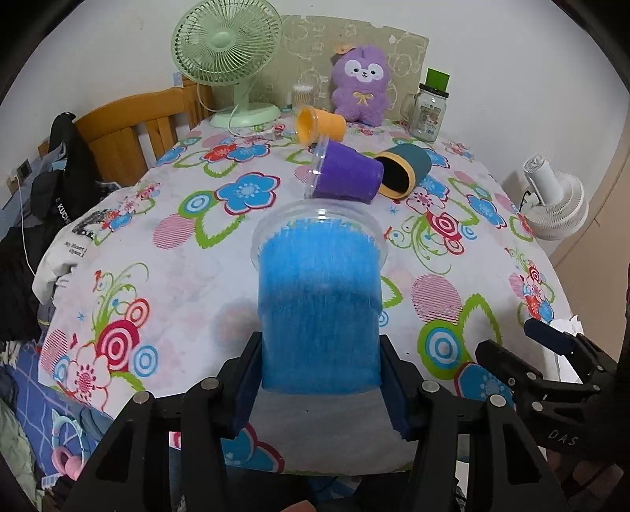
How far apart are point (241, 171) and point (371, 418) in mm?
340

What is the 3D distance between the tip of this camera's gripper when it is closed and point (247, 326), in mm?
77

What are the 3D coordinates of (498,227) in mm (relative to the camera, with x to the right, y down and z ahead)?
(283, -74, 296)

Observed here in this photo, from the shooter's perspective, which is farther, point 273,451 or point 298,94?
point 298,94

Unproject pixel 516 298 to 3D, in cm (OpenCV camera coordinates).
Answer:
(23.8, 2.9, 21.7)

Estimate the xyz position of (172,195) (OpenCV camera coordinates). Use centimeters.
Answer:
(-20.2, -11.1, 28.2)

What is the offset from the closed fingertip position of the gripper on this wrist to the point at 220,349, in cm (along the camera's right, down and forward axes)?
(-7.4, 2.3, 3.9)

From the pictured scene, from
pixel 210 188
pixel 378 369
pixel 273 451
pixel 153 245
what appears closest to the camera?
pixel 378 369

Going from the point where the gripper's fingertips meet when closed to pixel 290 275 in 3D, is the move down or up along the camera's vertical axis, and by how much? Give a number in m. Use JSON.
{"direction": "up", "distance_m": 0.034}

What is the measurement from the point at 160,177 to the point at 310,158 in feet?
0.82

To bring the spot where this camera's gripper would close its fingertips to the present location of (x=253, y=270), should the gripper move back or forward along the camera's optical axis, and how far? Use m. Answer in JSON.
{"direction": "forward", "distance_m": 0.086}

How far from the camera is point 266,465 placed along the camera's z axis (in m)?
0.12

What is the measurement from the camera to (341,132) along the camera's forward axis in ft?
1.24

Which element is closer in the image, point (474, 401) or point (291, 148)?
point (474, 401)

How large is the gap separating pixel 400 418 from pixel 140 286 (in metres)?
0.24

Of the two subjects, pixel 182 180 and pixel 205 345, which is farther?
pixel 182 180

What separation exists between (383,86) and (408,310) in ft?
1.73

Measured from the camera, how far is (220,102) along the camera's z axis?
51.8 centimetres

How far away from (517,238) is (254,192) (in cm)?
40.5

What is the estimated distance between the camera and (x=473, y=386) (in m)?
0.16

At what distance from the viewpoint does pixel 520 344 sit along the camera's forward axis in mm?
182

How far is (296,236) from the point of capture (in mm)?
104

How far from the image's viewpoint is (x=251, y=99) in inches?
20.60

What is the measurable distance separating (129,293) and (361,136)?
18.98 inches

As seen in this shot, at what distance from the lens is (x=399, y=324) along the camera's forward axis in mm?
193

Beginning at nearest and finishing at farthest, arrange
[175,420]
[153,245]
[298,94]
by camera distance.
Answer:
[175,420]
[153,245]
[298,94]

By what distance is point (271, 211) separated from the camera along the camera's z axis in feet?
0.88
